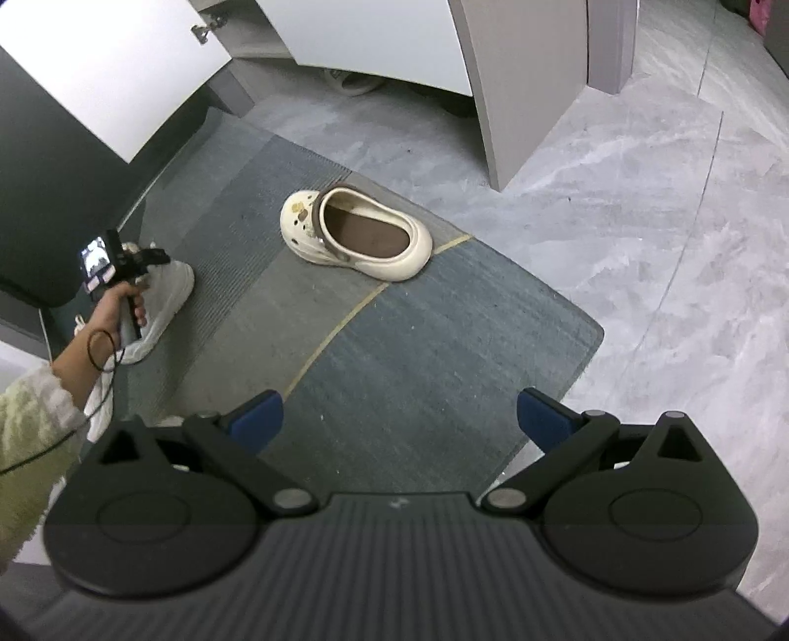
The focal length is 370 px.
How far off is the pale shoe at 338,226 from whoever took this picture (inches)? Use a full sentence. The distance between the lens and the pale shoe at 338,226 is 20.5 inches.
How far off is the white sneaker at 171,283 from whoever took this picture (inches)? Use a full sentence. The distance between the lens and the white sneaker at 171,283 is 24.3 inches.
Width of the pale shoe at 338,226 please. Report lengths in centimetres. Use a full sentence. The true width of the pale shoe at 338,226 is 10.6 centimetres.
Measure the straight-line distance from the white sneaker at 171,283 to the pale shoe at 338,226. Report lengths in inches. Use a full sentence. Measured in 3D, the distance from the white sneaker at 171,283 to the pale shoe at 338,226 is 14.8 inches.
